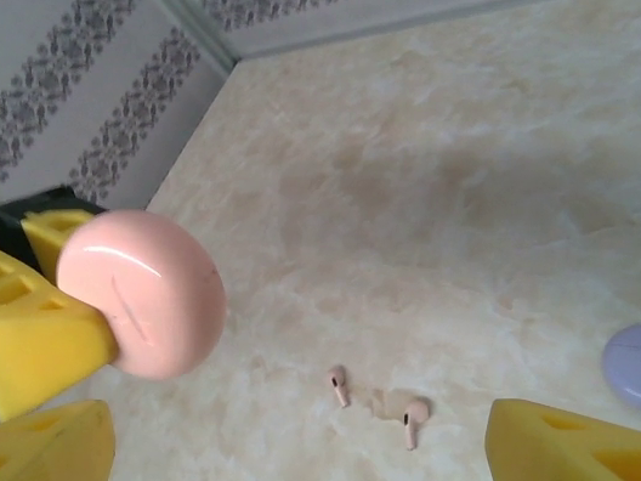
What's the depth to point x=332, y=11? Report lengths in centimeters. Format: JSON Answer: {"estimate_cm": 67.7}
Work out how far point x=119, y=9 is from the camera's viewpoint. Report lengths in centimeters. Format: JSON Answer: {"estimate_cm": 73.1}
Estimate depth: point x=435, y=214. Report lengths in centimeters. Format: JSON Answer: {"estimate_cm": 42.7}
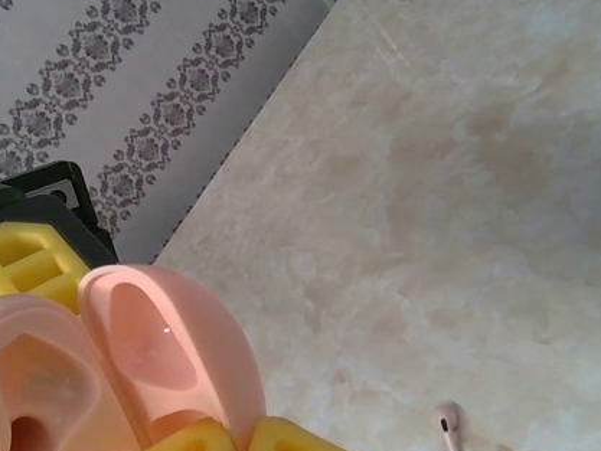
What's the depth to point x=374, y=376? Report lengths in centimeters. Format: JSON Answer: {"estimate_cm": 40.9}
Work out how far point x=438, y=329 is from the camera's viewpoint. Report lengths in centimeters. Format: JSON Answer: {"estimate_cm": 39.9}
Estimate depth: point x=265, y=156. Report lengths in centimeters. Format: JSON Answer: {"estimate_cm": 68.0}
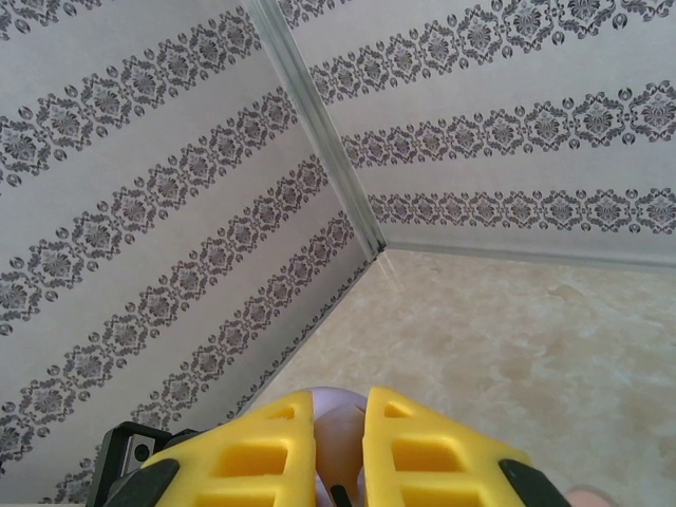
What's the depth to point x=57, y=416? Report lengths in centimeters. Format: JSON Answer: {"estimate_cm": 54.4}
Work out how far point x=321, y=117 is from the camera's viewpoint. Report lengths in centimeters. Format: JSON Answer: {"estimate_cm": 77.8}
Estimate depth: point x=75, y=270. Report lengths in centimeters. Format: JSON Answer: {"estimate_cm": 54.4}
